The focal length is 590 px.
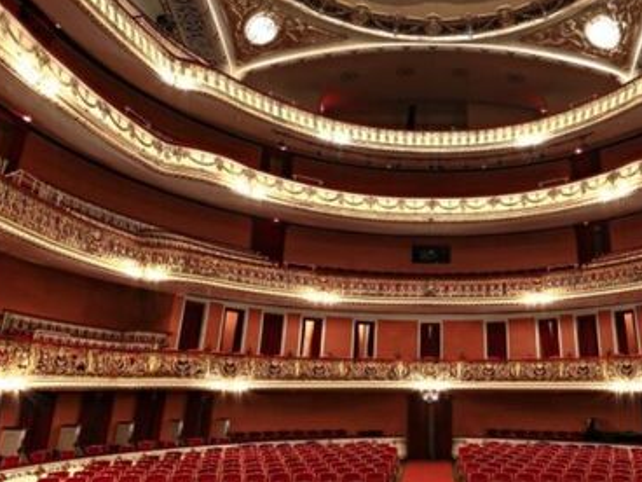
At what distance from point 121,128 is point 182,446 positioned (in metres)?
8.03

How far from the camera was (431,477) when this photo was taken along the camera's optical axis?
14.1 m

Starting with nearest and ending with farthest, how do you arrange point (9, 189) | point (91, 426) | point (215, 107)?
point (9, 189) → point (91, 426) → point (215, 107)

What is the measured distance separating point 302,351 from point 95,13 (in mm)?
11143

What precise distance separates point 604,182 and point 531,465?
9.49 metres

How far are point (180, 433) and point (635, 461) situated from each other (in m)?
11.4

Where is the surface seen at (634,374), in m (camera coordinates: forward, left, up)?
(13.69, -7.83, -3.37)

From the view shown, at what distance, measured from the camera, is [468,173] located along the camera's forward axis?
21887 mm

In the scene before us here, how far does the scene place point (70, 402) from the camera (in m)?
15.2

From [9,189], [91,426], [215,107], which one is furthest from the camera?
[215,107]

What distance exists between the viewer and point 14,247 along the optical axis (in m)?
13.1

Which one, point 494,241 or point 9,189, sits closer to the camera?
point 9,189

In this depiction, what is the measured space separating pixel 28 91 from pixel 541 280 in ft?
45.5

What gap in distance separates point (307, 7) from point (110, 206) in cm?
862

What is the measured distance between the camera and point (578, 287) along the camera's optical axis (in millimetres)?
16210

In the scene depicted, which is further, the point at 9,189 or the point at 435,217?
the point at 435,217

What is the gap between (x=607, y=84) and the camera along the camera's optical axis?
1925 cm

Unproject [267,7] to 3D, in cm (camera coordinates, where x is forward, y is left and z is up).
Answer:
(1926, 156, 756)

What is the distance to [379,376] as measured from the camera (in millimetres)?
17410

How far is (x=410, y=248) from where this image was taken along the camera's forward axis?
70.9 feet

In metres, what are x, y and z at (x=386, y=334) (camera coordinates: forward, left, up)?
(20.09, -2.37, -3.11)

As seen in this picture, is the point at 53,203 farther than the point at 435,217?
No

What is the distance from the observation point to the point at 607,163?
18.6 meters
